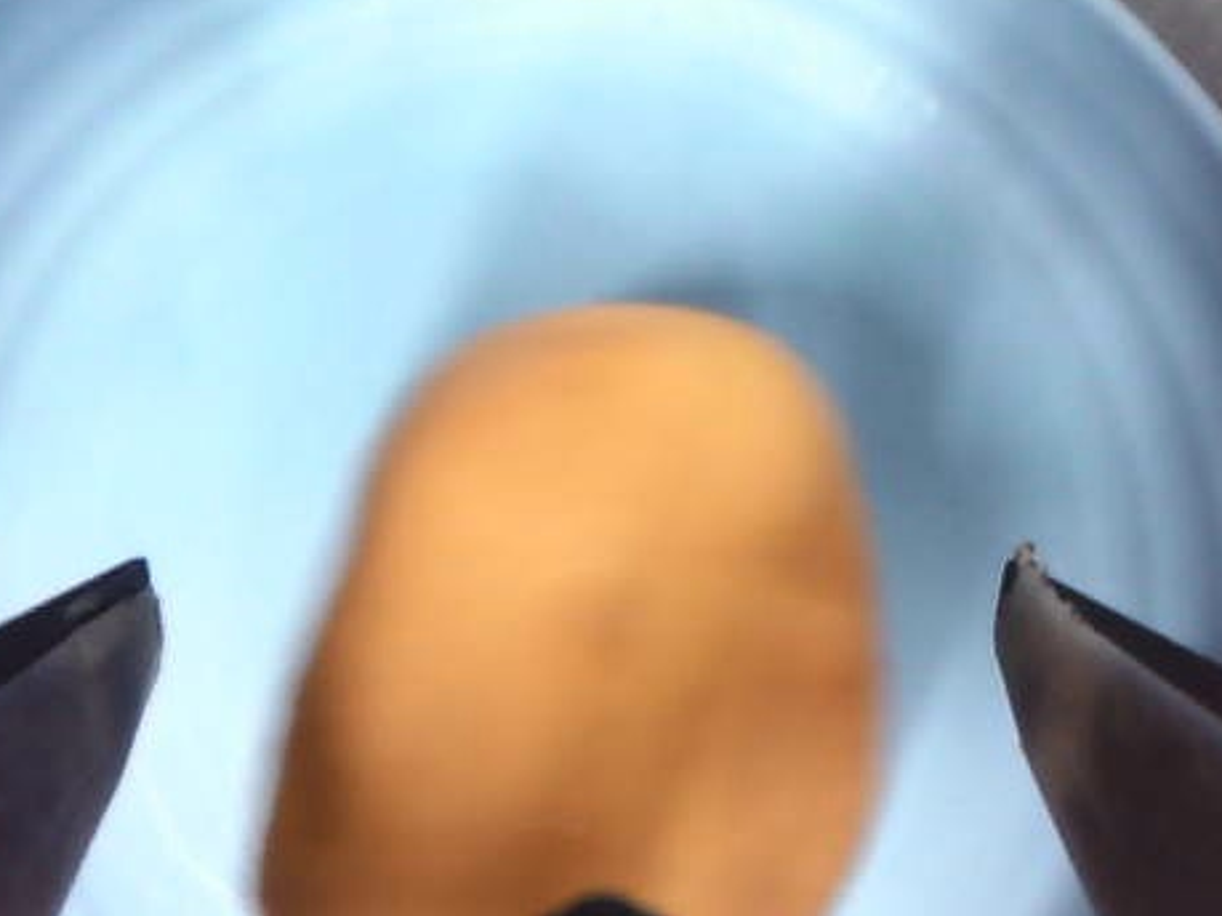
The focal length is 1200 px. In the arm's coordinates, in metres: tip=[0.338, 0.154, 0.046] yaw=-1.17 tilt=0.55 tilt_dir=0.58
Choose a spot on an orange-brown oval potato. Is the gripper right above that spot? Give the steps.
Orange-brown oval potato: pixel (595, 677)
Spot straight below the gripper: (582, 593)
Offset right in the picture ≈ 0.004 m
Offset up in the picture ≈ -0.007 m
Picture right, in the arm's axes = (cos(yaw), sin(yaw)) = (cos(-1.17), sin(-1.17)) = (0.390, -0.921)
Picture up, in the arm's axes = (-sin(yaw), cos(yaw)) = (0.921, 0.390)
Move = offset right × picture right + offset up × picture up = 0.004 × (0.390, -0.921) + (-0.007) × (0.921, 0.390) = (-0.005, -0.006) m
Target = tip + move = (0.338, 0.154) + (-0.005, -0.006) = (0.333, 0.148) m
Length of the move = √((-0.005)² + (-0.006)²) = 0.008 m
Lined up (within 0.02 m)? 0.008 < 0.02, so yes
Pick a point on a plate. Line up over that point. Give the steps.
Plate: pixel (411, 65)
Spot straight below the gripper: (582, 593)
Offset right in the picture ≈ -0.027 m
Offset up in the picture ≈ 0.071 m
Picture right, in the arm's axes = (cos(yaw), sin(yaw)) = (cos(-1.17), sin(-1.17)) = (0.390, -0.921)
Picture up, in the arm's axes = (-sin(yaw), cos(yaw)) = (0.921, 0.390)
Move = offset right × picture right + offset up × picture up = -0.027 × (0.390, -0.921) + 0.071 × (0.921, 0.390) = (0.055, 0.053) m
Target = tip + move = (0.338, 0.154) + (0.055, 0.053) = (0.393, 0.207) m
Length of the move = √(0.055² + 0.053²) = 0.076 m
Lined up before the move (within 0.02 m)? 0.076 ≥ 0.02, so no
